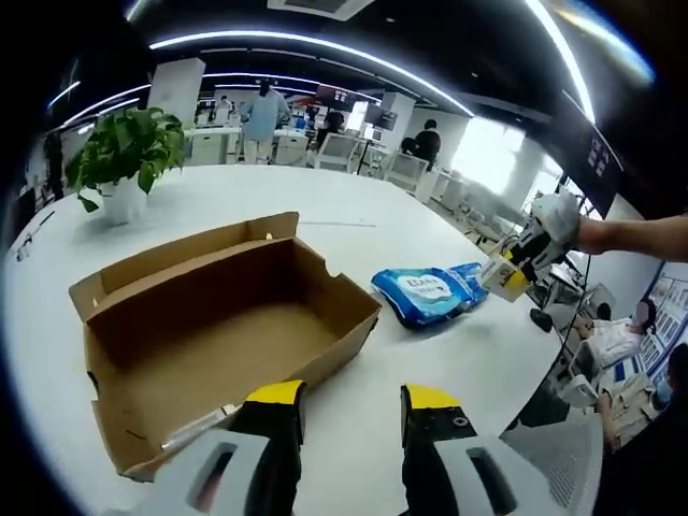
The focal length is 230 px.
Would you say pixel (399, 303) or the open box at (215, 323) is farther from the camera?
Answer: pixel (399, 303)
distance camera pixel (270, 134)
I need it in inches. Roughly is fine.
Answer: 83
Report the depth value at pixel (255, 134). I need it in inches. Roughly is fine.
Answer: 79
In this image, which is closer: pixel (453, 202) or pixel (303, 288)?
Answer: pixel (303, 288)
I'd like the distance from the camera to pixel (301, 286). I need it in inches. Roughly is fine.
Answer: 12
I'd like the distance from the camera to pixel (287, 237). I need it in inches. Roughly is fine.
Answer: 12
